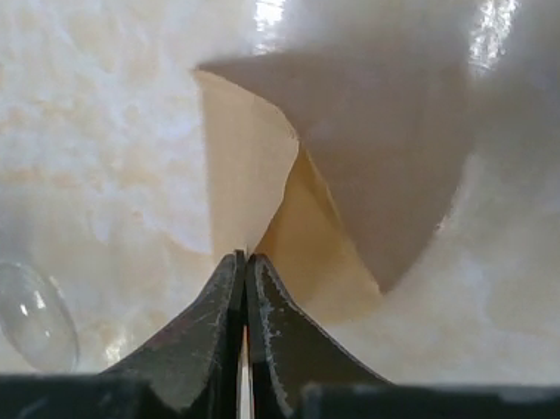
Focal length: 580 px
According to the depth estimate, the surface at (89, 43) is 25 centimeters from the camera.
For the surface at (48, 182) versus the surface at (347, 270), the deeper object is the surface at (48, 182).
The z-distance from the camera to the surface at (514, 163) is 18 centimeters.
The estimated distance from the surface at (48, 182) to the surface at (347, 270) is 18 centimeters.
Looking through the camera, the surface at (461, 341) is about 21 centimeters away.
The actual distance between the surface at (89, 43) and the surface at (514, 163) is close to 18 centimeters.
